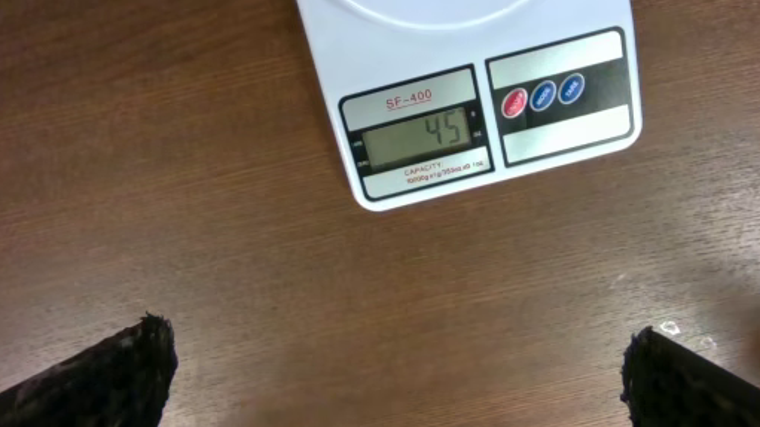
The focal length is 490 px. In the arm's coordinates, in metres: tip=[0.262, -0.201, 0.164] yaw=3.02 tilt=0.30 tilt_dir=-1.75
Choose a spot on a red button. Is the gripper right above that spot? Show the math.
Red button: at (515, 101)
Going straight down, the gripper lands at: (401, 200)
Error right in the image ≈ 0.056 m
Error up in the image ≈ 0.051 m
Image right, in the arm's axes = (cos(yaw), sin(yaw)) = (cos(3.02), sin(3.02)) = (-0.993, 0.121)
Image up, in the arm's axes = (-sin(yaw), cos(yaw)) = (-0.121, -0.993)
Move = error right * image right + error up * image up = 0.056 * (-0.993, 0.121) + 0.051 * (-0.121, -0.993) = (-0.062, -0.044) m
New position = tip + move = (0.262, -0.201) + (-0.062, -0.044) = (0.200, -0.245) m
Length of the move = sqrt((-0.062)^2 + (-0.044)^2) = 0.076 m
Lined up (within 0.02 m)? 0.076 >= 0.02, so no
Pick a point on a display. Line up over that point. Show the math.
Display: at (402, 142)
Going straight down, the gripper lands at: (401, 200)
Error right in the image ≈ 0.000 m
Error up in the image ≈ 0.031 m
Image right, in the arm's axes = (cos(yaw), sin(yaw)) = (cos(3.02), sin(3.02)) = (-0.993, 0.121)
Image up, in the arm's axes = (-sin(yaw), cos(yaw)) = (-0.121, -0.993)
Move = error right * image right + error up * image up = 0.000 * (-0.993, 0.121) + 0.031 * (-0.121, -0.993) = (-0.004, -0.031) m
New position = tip + move = (0.262, -0.201) + (-0.004, -0.031) = (0.258, -0.232) m
Length of the move = sqrt((-0.004)^2 + (-0.031)^2) = 0.031 m
Lined up already (within 0.02 m)? 0.031 >= 0.02, so no
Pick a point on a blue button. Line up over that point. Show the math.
Blue button: at (574, 84)
Going straight down, the gripper lands at: (401, 200)
Error right in the image ≈ 0.085 m
Error up in the image ≈ 0.061 m
Image right, in the arm's axes = (cos(yaw), sin(yaw)) = (cos(3.02), sin(3.02)) = (-0.993, 0.121)
Image up, in the arm's axes = (-sin(yaw), cos(yaw)) = (-0.121, -0.993)
Move = error right * image right + error up * image up = 0.085 * (-0.993, 0.121) + 0.061 * (-0.121, -0.993) = (-0.092, -0.050) m
New position = tip + move = (0.262, -0.201) + (-0.092, -0.050) = (0.170, -0.251) m
Length of the move = sqrt((-0.092)^2 + (-0.050)^2) = 0.105 m
Lined up already (within 0.02 m)? 0.105 >= 0.02, so no
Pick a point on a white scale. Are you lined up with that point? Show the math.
White scale: at (478, 67)
Going straight down, the gripper lands at: (401, 200)
Error right in the image ≈ 0.037 m
Error up in the image ≈ 0.068 m
Image right, in the arm's axes = (cos(yaw), sin(yaw)) = (cos(3.02), sin(3.02)) = (-0.993, 0.121)
Image up, in the arm's axes = (-sin(yaw), cos(yaw)) = (-0.121, -0.993)
Move = error right * image right + error up * image up = 0.037 * (-0.993, 0.121) + 0.068 * (-0.121, -0.993) = (-0.045, -0.063) m
New position = tip + move = (0.262, -0.201) + (-0.045, -0.063) = (0.217, -0.264) m
Length of the move = sqrt((-0.045)^2 + (-0.063)^2) = 0.077 m
Lined up (within 0.02 m)? 0.077 >= 0.02, so no
